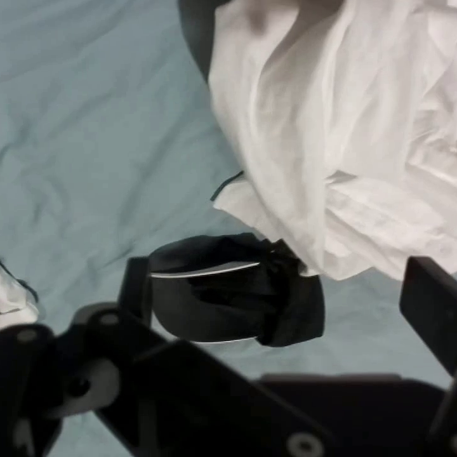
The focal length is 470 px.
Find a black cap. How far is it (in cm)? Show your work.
Location: (228, 294)
Edges: (233, 341), (239, 234)
Apparent size = √((239 − 233)² + (341 − 234)²) = 107 px
Actual size ≈ 14.0 cm
Distance = focal length × actual size ÷ apparent size = 470 × 14.0 ÷ 107 = 61.5 cm
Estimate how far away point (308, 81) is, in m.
0.288
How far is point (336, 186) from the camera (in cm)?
37.9
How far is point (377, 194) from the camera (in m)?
0.384
